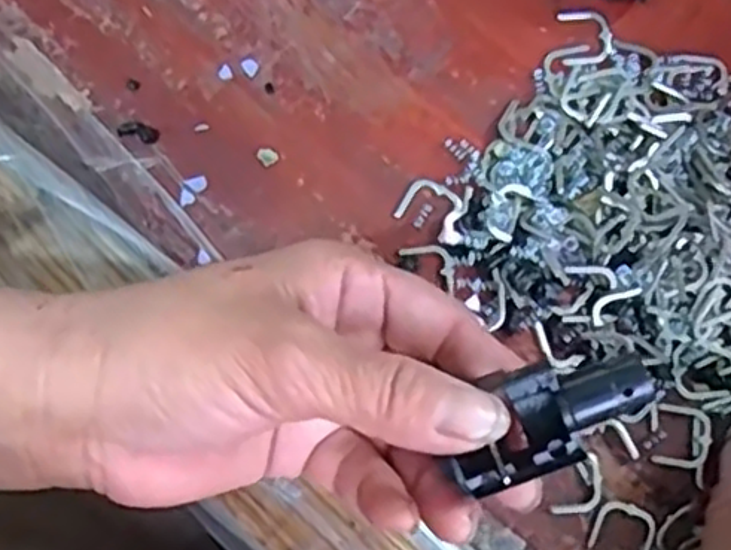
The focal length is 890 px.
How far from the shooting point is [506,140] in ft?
0.948

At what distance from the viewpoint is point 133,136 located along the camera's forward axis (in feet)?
0.975

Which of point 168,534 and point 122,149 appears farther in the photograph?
point 168,534

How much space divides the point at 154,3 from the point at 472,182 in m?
0.126

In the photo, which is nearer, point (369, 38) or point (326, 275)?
point (326, 275)

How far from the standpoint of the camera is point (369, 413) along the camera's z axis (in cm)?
19.7

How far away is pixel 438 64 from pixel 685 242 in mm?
99

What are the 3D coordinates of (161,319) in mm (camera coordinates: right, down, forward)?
(-46, 10, 204)

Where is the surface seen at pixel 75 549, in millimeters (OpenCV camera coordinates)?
(-99, 94, 308)

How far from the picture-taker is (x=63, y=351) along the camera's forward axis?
0.201 meters

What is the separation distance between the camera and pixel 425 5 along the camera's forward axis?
30.3cm

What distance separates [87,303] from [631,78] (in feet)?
0.612

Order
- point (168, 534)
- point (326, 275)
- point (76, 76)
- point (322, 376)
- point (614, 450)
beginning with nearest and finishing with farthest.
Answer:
point (322, 376) < point (326, 275) < point (614, 450) < point (76, 76) < point (168, 534)

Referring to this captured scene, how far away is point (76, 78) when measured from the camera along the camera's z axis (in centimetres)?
30.3

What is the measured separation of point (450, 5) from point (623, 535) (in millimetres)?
181

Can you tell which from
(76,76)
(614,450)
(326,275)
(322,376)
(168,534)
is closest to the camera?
(322,376)

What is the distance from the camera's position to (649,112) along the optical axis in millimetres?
287

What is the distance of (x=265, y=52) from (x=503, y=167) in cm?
8.9

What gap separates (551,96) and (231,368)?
154 millimetres

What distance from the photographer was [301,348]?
196mm

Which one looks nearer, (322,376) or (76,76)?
(322,376)

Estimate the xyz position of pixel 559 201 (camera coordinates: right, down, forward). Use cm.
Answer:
(6.1, -2.3, 28.1)

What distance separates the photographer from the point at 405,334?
0.750 ft
